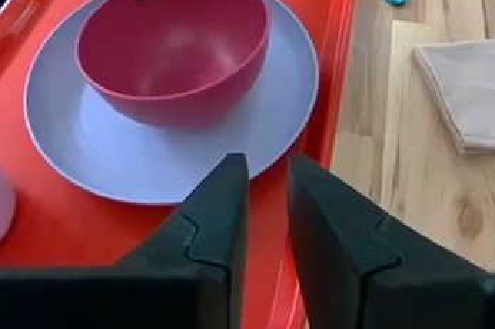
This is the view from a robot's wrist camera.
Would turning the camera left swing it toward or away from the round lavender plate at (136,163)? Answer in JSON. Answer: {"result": "toward"}
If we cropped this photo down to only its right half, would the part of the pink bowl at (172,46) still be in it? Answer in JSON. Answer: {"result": "no"}
